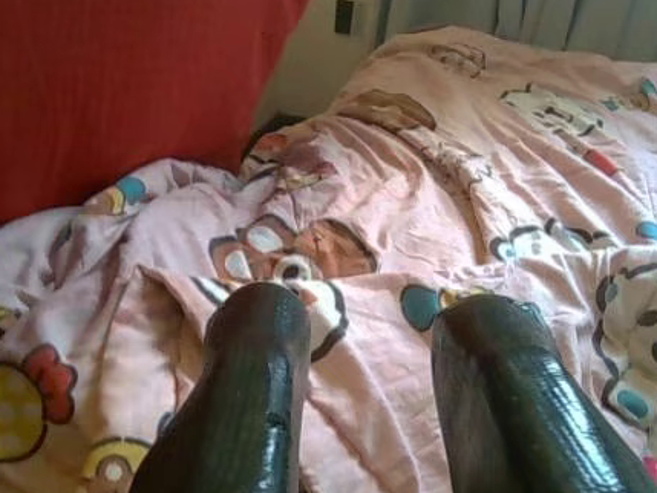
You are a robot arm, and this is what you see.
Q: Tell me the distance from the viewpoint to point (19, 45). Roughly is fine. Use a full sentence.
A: The estimated depth of point (19, 45) from the camera is 427 millimetres.
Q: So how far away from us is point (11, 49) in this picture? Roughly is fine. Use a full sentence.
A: Point (11, 49) is at a depth of 422 millimetres.
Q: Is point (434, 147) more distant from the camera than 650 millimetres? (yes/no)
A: yes
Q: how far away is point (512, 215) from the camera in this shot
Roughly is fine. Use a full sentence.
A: From where the picture was taken, point (512, 215) is about 772 millimetres away.
